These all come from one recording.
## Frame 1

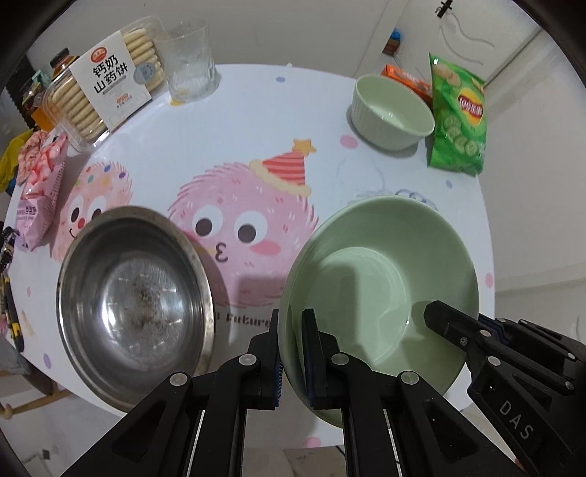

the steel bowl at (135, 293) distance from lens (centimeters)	18.9
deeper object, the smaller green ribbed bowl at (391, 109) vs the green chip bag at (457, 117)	smaller green ribbed bowl
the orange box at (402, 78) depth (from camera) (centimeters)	23.8
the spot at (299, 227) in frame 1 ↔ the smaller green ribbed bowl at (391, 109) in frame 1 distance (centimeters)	24.2
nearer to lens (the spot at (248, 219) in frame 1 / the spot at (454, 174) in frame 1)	spot at (248, 219) in frame 1
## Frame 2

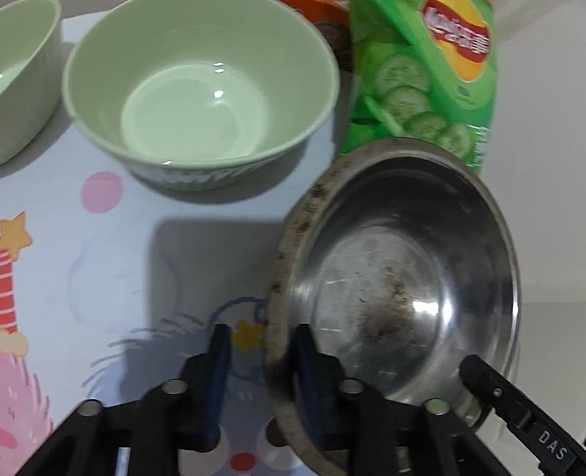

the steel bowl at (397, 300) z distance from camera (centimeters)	16.8
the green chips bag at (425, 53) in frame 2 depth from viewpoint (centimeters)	11.7
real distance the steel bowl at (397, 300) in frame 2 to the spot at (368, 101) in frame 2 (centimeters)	11.8
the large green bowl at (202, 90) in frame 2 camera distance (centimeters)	15.8
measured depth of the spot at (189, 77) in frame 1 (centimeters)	20.0
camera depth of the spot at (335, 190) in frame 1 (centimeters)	24.2
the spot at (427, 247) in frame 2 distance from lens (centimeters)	17.3
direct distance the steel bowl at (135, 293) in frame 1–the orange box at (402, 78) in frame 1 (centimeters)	46.1
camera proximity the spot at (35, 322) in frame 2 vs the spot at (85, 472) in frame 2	spot at (85, 472) in frame 2
